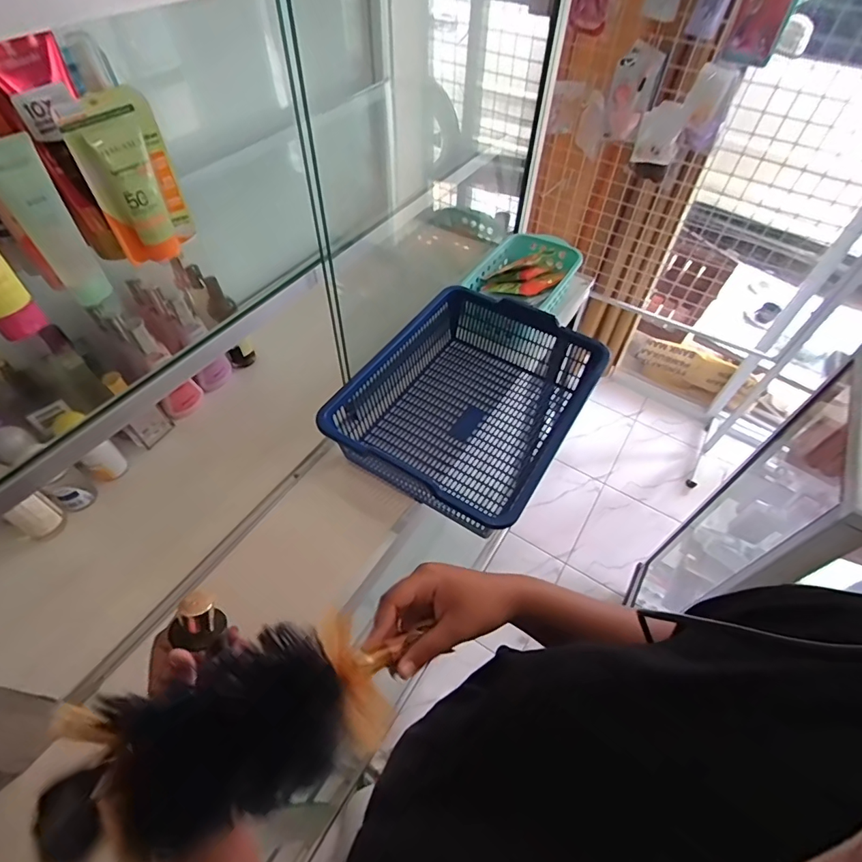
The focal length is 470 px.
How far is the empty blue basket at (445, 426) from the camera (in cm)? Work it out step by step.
Edges: (530, 304), (415, 500)
Physical size ≈ 31.3 cm
Size in the image = sqrt((530 - 415)^2 + (500 - 304)^2) = 227 px
Depth = focal length * physical size / size in the image = 470 * 31.3 / 227 = 64.8 cm
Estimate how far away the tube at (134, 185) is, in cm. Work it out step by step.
Edges: (91, 94), (174, 258)
Physical size ≈ 17.4 cm
Size in the image = sqrt((174 - 91)^2 + (258 - 94)^2) = 184 px
Depth = focal length * physical size / size in the image = 470 * 17.4 / 184 = 44.4 cm
